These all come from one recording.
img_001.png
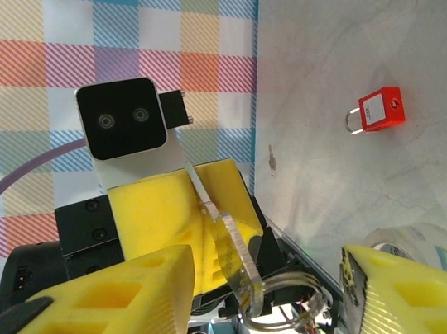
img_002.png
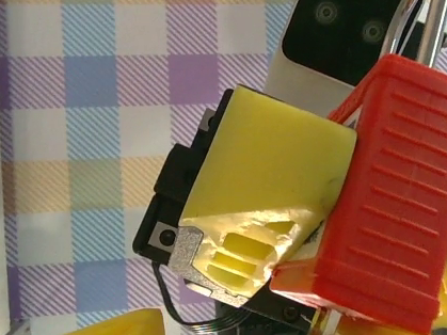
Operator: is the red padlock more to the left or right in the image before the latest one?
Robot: Right.
